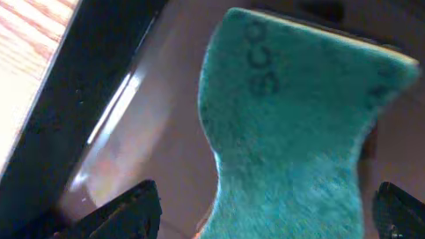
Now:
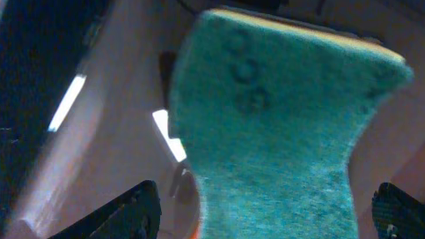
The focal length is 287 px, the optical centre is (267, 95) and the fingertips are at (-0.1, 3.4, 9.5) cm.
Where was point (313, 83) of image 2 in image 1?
[320, 74]
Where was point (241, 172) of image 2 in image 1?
[251, 151]
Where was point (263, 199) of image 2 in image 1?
[269, 182]
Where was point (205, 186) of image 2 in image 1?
[220, 163]
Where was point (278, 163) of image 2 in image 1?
[285, 148]
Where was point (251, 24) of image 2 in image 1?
[266, 17]
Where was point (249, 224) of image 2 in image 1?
[254, 204]
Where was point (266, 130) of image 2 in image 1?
[275, 113]
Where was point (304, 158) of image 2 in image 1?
[309, 147]
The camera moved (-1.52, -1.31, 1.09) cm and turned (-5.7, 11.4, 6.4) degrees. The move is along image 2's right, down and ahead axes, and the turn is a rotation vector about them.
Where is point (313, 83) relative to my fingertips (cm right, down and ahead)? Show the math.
In image 1: (320, 74)
Lens distortion: small
Without the rotation = (320, 74) rotated by (5.7, -11.4, -6.4) degrees = (258, 43)
Disparity in x = 258 − 313 = -55 px
Pixels from centre = 258 − 267 = -9 px
Depth = (focal length × move right − pixels from centre × move ahead) ÷ disparity = (287 × (-1.52) − (-9) × 1.09) ÷ (-55) = (-436.24 − (-9.81)) ÷ (-55) = -426.43 ÷ (-55) = 7.8 cm
Right of the camera = (x − centre x) × depth ÷ focal length = (313 − 267) × 7.8 ÷ 287 = 1.3 cm
Down from the camera = (y − centre y) × depth ÷ focal length = (83 − 95) × 7.8 ÷ 287 = -0.3 cm
Offset = (right, down, depth) − fingertips = (1.3, -0.3, 7.8) − (-0.1, 3.4, 9.5) = (1.4, -3.7, -1.7) cm
Between the fingers? no
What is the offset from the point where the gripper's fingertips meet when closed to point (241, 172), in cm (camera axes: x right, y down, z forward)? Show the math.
In image 1: (251, 151)
Lens distortion: small
Without the rotation = (251, 151) rotated by (5.7, -11.4, -6.4) degrees = (198, 128)
Disparity in y = 128 − 172 = -44 px
Pixels from centre = 128 − 95 = 33 px
Depth = (focal length × move down − pixels from centre × move ahead) ÷ disparity = (287 × (-1.31) − 33 × 1.09) ÷ (-44) = (-375.97 − 35.97) ÷ (-44) = -411.94 ÷ (-44) = 9.4 cm
Right of the camera = (x − centre x) × depth ÷ focal length = (241 − 267) × 9.4 ÷ 287 = -0.9 cm
Down from the camera = (y − centre y) × depth ÷ focal length = (172 − 95) × 9.4 ÷ 287 = 2.5 cm
Offset = (right, down, depth) − fingertips = (-0.9, 2.5, 9.4) − (-0.1, 3.4, 9.5) = (-0.8, -0.9, -0.1) cm
Between the fingers? yes
